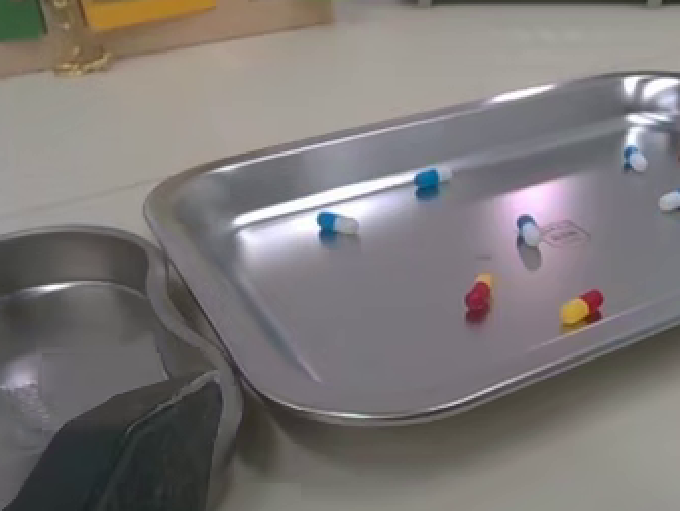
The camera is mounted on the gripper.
More than 600 millimetres between the camera and pixel <333, 265>? Write 1 for yes and 0 for no. Answer: 0
How far is pixel <545, 477> from where the picture was taken? A rough figure will do. Answer: 205 millimetres
Looking at this photo, is pixel <543, 269> or pixel <576, 112> farther from where the picture was taken? Answer: pixel <576, 112>
nearer the camera? pixel <321, 217> or pixel <531, 120> Answer: pixel <321, 217>
Depth of pixel <618, 95> from the viewer? A rough figure will do. Answer: 429 millimetres
Pixel <321, 217> from pixel <618, 95>, distance? A rough figure will do. Answer: 192 millimetres
